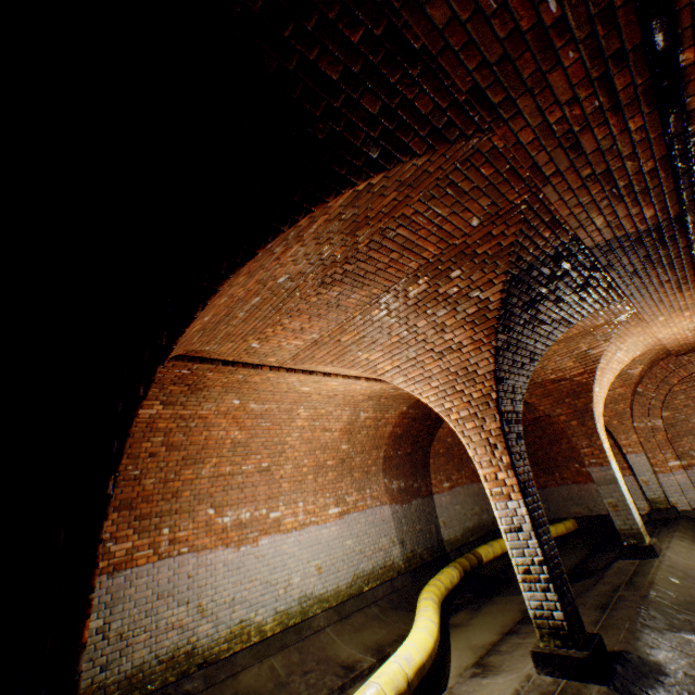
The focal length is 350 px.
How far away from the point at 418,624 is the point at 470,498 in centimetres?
778

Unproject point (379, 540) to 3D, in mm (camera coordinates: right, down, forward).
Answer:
(822, 4949, 8922)

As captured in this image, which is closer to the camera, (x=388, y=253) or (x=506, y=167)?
(x=506, y=167)

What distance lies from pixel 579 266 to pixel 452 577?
7486mm

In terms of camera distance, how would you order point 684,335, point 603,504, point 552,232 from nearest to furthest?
1. point 552,232
2. point 684,335
3. point 603,504

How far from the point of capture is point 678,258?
459 centimetres

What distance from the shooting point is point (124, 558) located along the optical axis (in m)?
5.43

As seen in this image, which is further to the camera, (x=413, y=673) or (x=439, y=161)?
(x=413, y=673)

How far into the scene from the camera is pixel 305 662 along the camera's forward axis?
19.8 feet

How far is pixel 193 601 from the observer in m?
5.82

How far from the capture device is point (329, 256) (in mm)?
3297

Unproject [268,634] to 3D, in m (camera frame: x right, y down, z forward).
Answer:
(-1.44, 5.26, 6.37)

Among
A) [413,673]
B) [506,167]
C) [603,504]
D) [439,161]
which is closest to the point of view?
[439,161]

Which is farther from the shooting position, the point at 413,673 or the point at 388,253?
the point at 413,673

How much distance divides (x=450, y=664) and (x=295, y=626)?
2845 millimetres

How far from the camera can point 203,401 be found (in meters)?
5.98

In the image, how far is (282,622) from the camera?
21.7ft

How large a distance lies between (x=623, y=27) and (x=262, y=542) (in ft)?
27.0

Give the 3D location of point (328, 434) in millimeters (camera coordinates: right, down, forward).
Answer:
(-460, 2115, 8406)

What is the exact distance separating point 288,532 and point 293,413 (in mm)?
2535

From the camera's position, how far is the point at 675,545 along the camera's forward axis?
25.0 feet

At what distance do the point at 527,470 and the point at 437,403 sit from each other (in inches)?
58.2

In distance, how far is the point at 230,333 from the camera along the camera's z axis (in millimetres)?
4105
